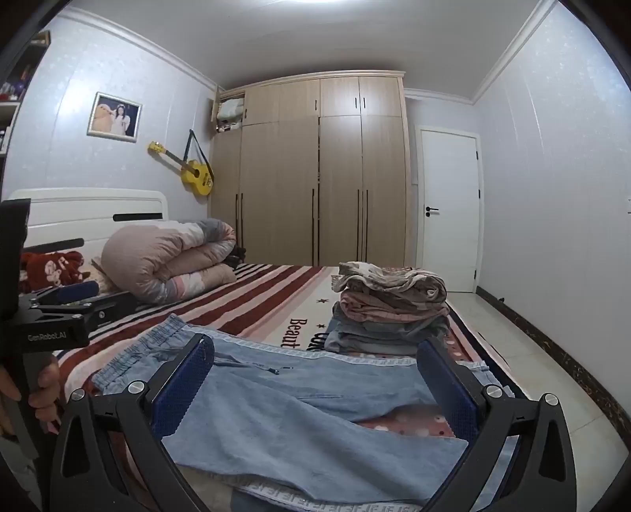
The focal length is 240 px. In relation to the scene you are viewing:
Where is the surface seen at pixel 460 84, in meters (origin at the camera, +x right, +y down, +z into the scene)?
(1.712, -2.139, 1.827)

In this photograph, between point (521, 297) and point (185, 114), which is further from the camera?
point (185, 114)

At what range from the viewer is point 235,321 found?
682 mm

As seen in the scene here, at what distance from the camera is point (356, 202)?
216.5 cm

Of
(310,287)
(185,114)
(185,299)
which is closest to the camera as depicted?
(185,299)

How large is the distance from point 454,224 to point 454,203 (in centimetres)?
25.7

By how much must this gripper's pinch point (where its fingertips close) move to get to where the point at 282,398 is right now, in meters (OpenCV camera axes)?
(-0.046, 0.154, 0.187)

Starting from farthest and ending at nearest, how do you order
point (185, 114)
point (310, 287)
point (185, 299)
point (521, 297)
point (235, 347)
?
point (185, 114) → point (521, 297) → point (310, 287) → point (185, 299) → point (235, 347)

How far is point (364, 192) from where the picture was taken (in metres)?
2.133

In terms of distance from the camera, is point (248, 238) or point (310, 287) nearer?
point (310, 287)

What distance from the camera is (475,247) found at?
8.082ft

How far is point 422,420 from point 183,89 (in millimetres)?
2920

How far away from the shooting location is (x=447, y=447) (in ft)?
0.670

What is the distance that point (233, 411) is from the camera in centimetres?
29.7

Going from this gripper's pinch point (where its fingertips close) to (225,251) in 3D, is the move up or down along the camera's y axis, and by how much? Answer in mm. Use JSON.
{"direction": "up", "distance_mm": 123}

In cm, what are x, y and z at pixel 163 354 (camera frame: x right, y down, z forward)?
(-31.2, 18.1, 41.6)

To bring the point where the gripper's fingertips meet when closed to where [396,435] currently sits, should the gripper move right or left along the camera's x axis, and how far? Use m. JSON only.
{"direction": "right", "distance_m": 0.107}

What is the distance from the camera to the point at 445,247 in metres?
2.558

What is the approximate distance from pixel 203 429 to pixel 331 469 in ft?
0.580

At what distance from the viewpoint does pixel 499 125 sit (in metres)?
1.631

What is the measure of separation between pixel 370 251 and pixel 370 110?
1.406 metres

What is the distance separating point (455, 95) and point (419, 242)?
2.022 m

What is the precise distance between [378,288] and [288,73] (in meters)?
2.850

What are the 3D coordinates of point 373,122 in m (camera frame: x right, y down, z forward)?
(0.577, -1.390, 1.975)

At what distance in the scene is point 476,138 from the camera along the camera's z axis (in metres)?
2.169

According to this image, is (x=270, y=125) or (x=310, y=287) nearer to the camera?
(x=310, y=287)

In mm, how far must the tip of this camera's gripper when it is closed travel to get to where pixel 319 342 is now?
467
